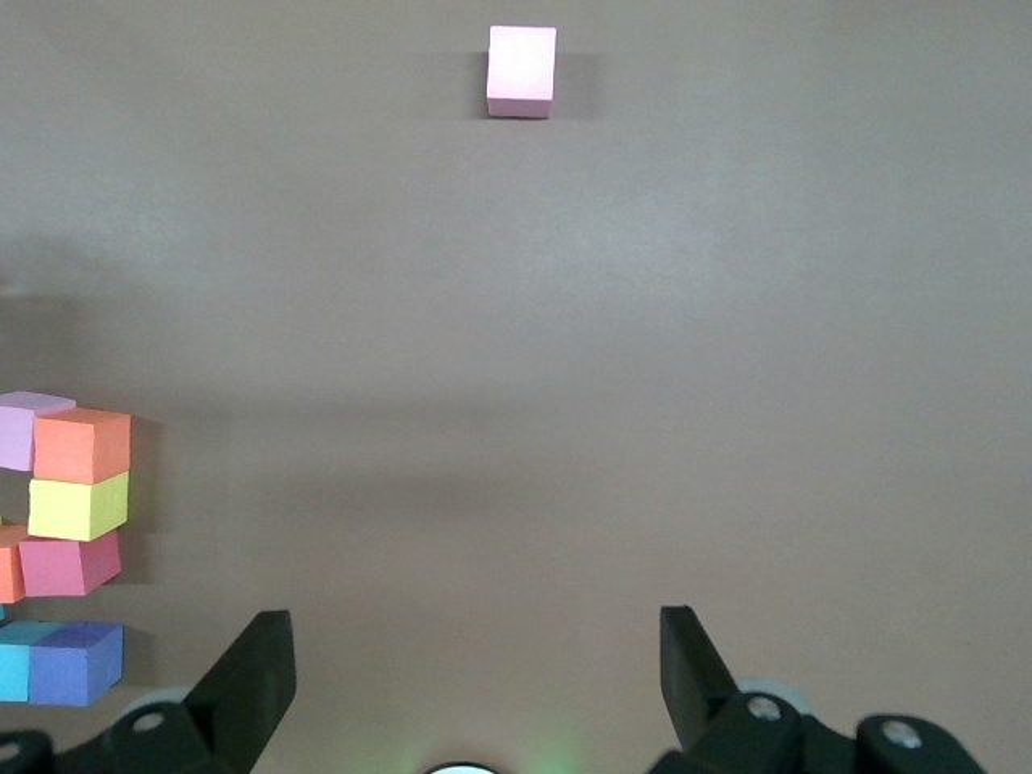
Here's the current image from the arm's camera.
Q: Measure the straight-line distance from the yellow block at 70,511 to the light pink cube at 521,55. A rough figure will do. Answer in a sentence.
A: Taking depth into account, the yellow block at 70,511 and the light pink cube at 521,55 are 62 cm apart.
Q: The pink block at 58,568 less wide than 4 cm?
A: nope
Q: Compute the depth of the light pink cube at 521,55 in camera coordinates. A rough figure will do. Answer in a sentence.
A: The light pink cube at 521,55 appears at a camera distance of 55 cm.
